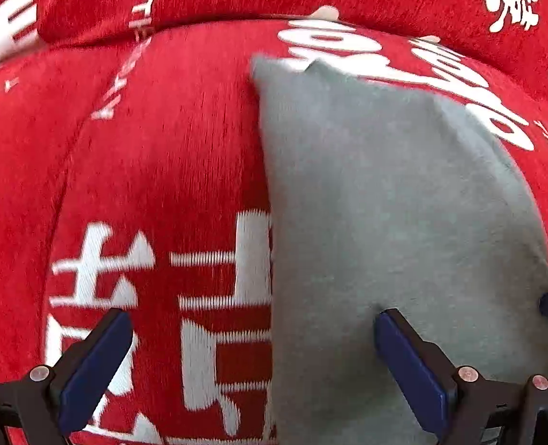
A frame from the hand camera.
**Question:** Quick one: the red sofa cover at pixel (163, 166) or the grey garment at pixel (384, 204), which is farther out from the camera?
**Answer:** the red sofa cover

**Question:** How far is the red sofa cover at pixel (163, 166) away from the spot at pixel (228, 295)? No need to be exact.
**Answer:** around 104 mm

**Question:** Distance, the grey garment at pixel (384, 204) to the spot at pixel (131, 25)? No need to be exact.
**Answer:** around 387 mm

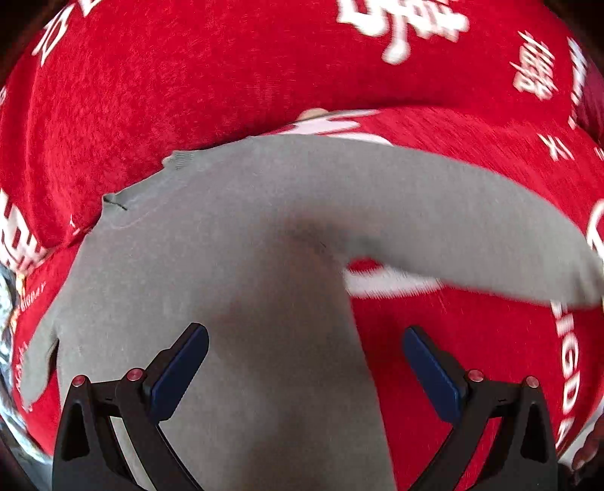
**Question:** Quick one: the spot at pixel (395, 118) or the red blanket at pixel (151, 94), which is farther out from the camera?
**Answer:** the spot at pixel (395, 118)

**Question:** How far is the red blanket at pixel (151, 94) away from the spot at pixel (234, 125)? No need to be exact.
**Answer:** around 110 mm

**Question:** Distance, the spot at pixel (193, 87) to the spot at pixel (403, 290)? No need to be exact.
**Answer:** around 271 mm

